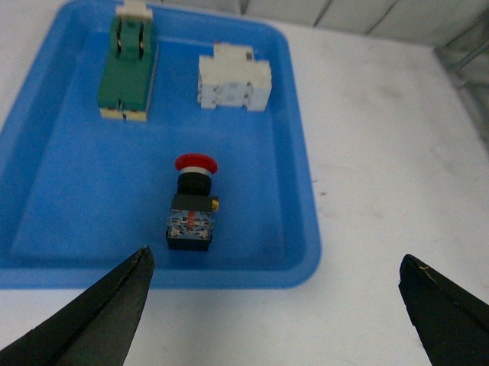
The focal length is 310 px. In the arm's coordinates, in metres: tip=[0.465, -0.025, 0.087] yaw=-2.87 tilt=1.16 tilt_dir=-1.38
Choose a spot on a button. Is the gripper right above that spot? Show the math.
Button: at (193, 206)
Where the gripper would land: (213, 338)
Gap right in the picture ≈ -0.026 m
Gap up in the picture ≈ 0.086 m
Picture right, in the arm's axes = (cos(yaw), sin(yaw)) = (cos(-2.87), sin(-2.87)) = (-0.963, -0.268)
Picture up, in the arm's axes = (-sin(yaw), cos(yaw)) = (0.268, -0.963)
Move = gap right × picture right + gap up × picture up = -0.026 × (-0.963, -0.268) + 0.086 × (0.268, -0.963) = (0.048, -0.076) m
Goal = tip + move = (0.465, -0.025) + (0.048, -0.076) = (0.513, -0.101) m
Length of the move = √(0.048² + (-0.076)²) = 0.090 m
Lined up (within 0.02 m)? 0.090 ≥ 0.02, so no
